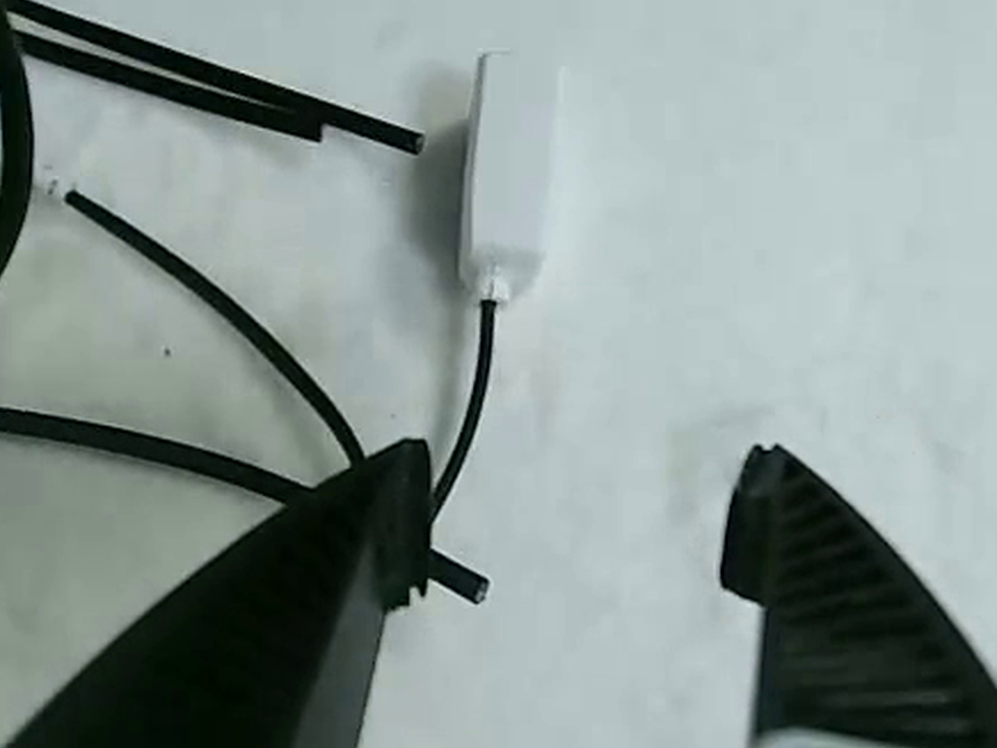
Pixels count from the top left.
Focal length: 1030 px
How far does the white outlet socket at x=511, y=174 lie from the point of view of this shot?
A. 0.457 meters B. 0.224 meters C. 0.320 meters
B

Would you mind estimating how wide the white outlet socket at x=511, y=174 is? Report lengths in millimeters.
19 millimeters

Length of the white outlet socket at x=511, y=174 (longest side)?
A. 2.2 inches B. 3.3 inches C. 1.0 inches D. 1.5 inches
A

